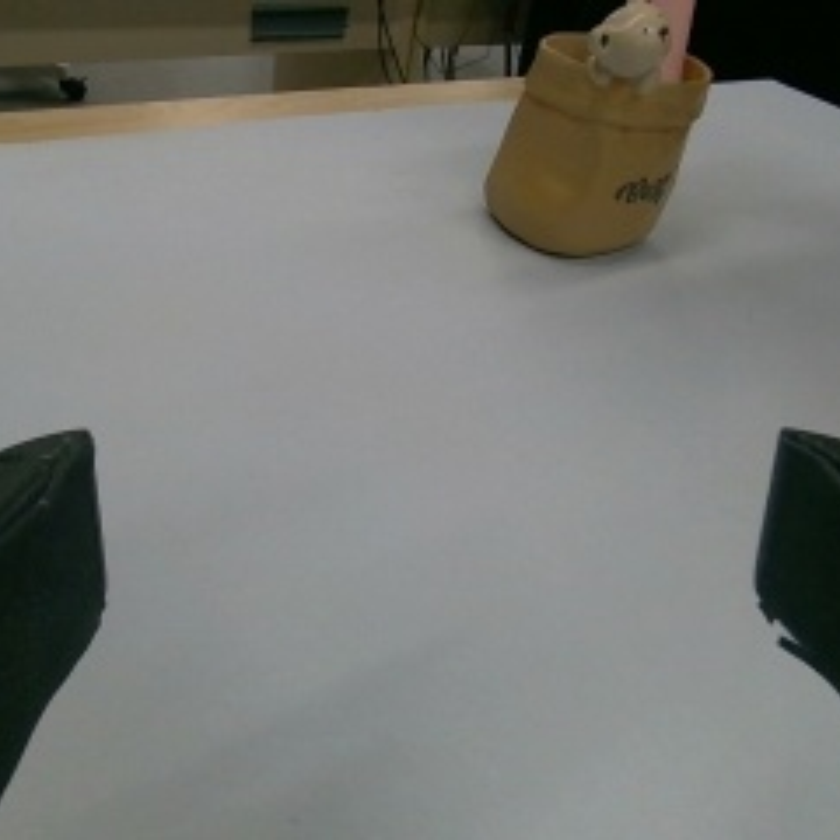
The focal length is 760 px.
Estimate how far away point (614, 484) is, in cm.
23.0
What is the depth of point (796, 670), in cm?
18.6
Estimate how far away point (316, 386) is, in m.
0.249
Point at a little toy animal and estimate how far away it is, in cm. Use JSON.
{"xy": [617, 43], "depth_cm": 27.8}
